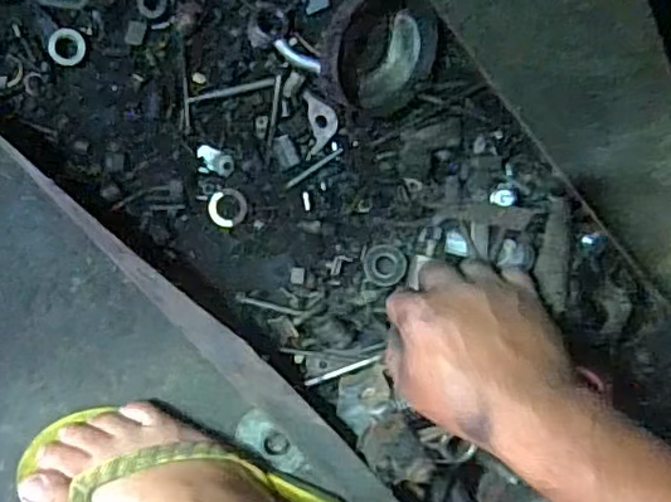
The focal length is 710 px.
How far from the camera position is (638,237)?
25.42 inches

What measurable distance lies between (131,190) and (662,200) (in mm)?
437

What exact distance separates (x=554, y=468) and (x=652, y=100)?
0.357 metres

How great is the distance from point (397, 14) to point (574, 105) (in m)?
0.184

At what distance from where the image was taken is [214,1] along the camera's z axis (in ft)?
1.707

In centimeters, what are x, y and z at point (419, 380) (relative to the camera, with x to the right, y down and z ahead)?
(4.8, 7.9, 45.0)

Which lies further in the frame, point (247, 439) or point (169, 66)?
point (247, 439)

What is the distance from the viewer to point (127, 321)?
1.841 ft

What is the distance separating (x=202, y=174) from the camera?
54.8 centimetres

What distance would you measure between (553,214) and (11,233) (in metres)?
0.416

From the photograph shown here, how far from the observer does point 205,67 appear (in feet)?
1.747

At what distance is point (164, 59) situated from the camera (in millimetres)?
526

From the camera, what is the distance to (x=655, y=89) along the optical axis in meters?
0.623

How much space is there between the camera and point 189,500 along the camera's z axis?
0.500 meters

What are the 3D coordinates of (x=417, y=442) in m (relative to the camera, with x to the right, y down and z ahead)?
(0.053, 0.135, 0.519)

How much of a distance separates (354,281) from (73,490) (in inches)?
10.39

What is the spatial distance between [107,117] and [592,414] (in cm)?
38.1

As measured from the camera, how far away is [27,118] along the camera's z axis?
0.510 meters

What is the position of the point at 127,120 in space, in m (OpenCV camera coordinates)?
(-0.162, -0.101, 0.528)
